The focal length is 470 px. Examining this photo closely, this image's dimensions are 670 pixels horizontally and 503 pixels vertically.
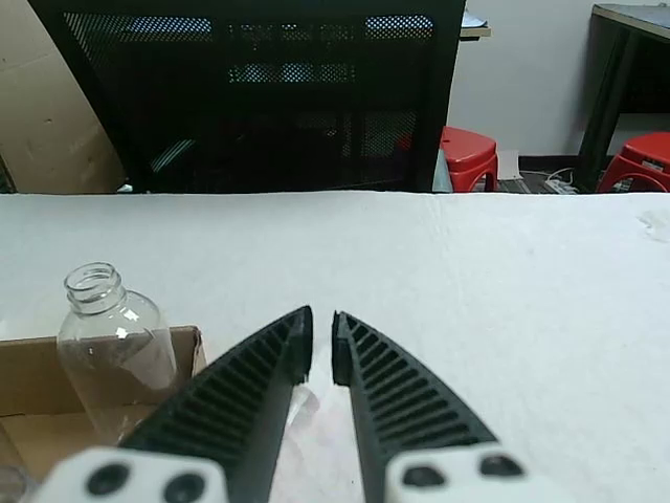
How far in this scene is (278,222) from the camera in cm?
43.8

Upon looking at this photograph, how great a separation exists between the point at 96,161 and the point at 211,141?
1.031m

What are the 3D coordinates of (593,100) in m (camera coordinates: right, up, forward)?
(1.140, 0.695, 2.169)

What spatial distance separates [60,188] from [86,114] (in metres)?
0.291

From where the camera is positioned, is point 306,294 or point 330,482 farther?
point 306,294

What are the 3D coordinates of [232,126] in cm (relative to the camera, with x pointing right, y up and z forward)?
(-14.3, 16.1, 60.7)

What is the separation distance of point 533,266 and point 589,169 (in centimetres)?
207.0

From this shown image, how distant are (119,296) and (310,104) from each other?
1.467ft

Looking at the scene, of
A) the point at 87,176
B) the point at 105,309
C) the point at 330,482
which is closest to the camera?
the point at 105,309

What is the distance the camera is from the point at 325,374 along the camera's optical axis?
0.936ft

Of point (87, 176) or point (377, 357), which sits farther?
point (87, 176)

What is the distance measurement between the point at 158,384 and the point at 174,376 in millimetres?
12

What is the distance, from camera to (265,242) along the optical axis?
41.1cm

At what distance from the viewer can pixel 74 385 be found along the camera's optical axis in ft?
0.624

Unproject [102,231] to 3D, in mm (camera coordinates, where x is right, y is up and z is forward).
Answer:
(-218, 19, 428)

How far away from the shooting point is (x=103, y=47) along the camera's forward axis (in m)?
0.535

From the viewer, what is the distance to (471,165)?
1475 millimetres

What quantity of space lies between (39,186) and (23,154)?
8.3 centimetres

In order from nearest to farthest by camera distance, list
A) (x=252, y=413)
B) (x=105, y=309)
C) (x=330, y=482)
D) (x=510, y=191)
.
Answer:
1. (x=252, y=413)
2. (x=105, y=309)
3. (x=330, y=482)
4. (x=510, y=191)

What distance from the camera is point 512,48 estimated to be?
2.038 meters

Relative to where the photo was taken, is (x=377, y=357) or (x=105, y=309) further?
(x=105, y=309)

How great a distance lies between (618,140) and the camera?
6.963ft

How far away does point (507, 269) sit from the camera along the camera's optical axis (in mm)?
377
